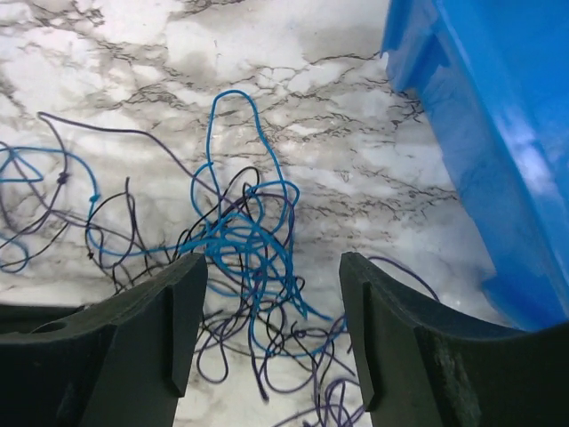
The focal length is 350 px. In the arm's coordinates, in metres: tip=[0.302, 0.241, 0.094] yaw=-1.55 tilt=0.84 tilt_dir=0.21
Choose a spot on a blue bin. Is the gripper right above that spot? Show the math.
Blue bin: pixel (484, 62)
Where the gripper would land: (302, 239)
Offset right in the picture ≈ 0.070 m
Offset up in the picture ≈ 0.065 m
Picture right, in the arm's axes = (cos(yaw), sin(yaw)) = (cos(-1.55), sin(-1.55)) = (0.021, -1.000)
Picture up, in the arm's axes = (-sin(yaw), cos(yaw)) = (1.000, 0.021)
Move = offset right × picture right + offset up × picture up = 0.070 × (0.021, -1.000) + 0.065 × (1.000, 0.021) = (0.066, -0.069) m
Target = tip + move = (0.302, 0.241) + (0.066, -0.069) = (0.368, 0.172) m
Distance to move = √(0.066² + (-0.069)²) = 0.095 m
Lined up (within 0.02 m)? 0.095 ≥ 0.02, so no
